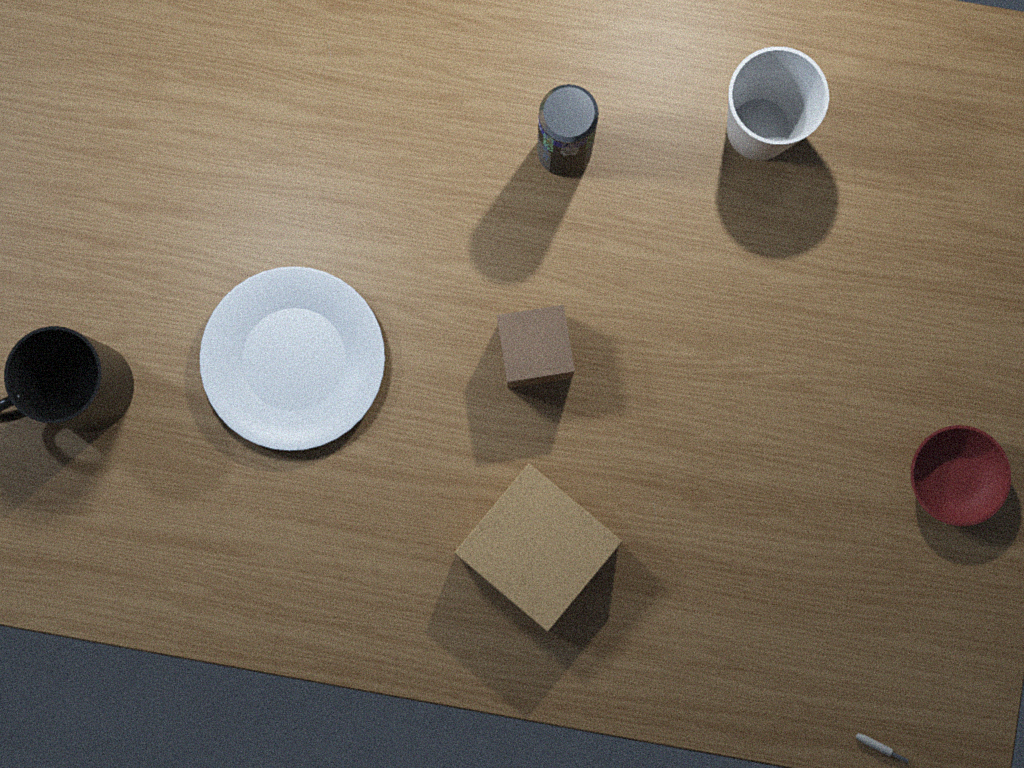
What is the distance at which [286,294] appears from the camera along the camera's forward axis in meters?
1.438

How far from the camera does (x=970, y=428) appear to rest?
1.405 metres

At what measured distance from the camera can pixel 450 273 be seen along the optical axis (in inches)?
57.06

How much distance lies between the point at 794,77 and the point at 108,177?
0.662 meters

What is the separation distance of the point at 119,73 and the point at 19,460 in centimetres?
38.8

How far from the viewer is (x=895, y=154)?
1459 millimetres

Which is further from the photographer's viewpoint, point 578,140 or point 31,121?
point 31,121

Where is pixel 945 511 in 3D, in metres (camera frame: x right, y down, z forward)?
(0.407, 0.120, 1.413)

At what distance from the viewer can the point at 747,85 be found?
4.654 ft

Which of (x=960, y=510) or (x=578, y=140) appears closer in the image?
(x=578, y=140)

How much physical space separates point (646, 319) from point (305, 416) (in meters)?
0.338

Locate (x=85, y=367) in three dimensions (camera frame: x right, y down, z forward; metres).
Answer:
(-0.407, -0.016, 1.438)

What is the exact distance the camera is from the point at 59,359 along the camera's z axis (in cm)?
143.9

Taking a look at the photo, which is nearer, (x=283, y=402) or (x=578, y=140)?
(x=578, y=140)

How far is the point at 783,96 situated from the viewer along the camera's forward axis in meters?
1.439

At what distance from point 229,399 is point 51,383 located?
0.173m

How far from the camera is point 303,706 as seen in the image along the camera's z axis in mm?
2188
